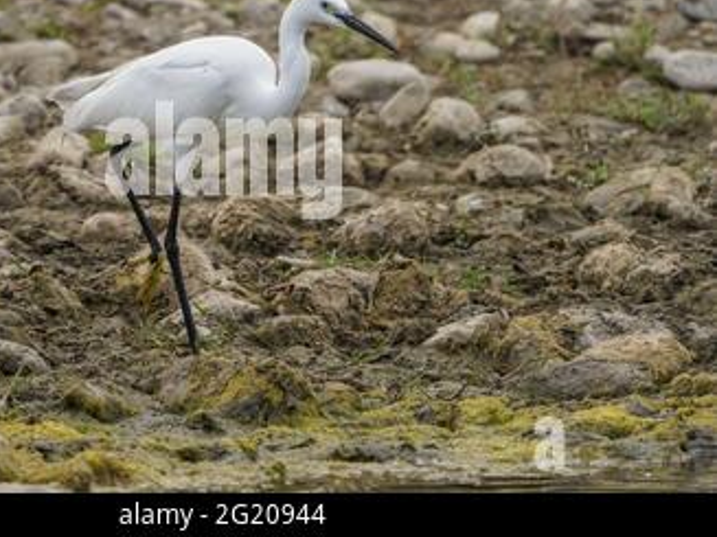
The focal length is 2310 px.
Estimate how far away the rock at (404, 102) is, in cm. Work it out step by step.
Edge pixels: (385, 126), (430, 81)
Actual size ~ 35.6 cm
Size in pixels = sqrt((430 - 385)**2 + (126 - 81)**2) = 64 px
Depth = focal length * actual size / size in pixels = 2310 * 35.6 / 64 = 1284.9 cm
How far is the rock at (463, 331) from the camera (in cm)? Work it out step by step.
Edge pixels: (422, 344), (505, 323)
Actual size ~ 36.2 cm
Size in pixels = sqrt((505 - 422)**2 + (344 - 323)**2) = 86 px
Depth = focal length * actual size / size in pixels = 2310 * 36.2 / 86 = 972.3 cm
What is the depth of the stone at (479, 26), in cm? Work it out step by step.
Edge pixels: (460, 25), (499, 25)
Actual size ~ 24.4 cm
Size in pixels = 499 - 460 = 39 px
Depth = focal length * actual size / size in pixels = 2310 * 24.4 / 39 = 1445.2 cm
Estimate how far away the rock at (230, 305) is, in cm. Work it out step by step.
Edge pixels: (193, 298), (259, 314)
Actual size ~ 29.5 cm
Size in pixels = sqrt((259 - 193)**2 + (314 - 298)**2) = 68 px
Depth = focal length * actual size / size in pixels = 2310 * 29.5 / 68 = 1002.1 cm
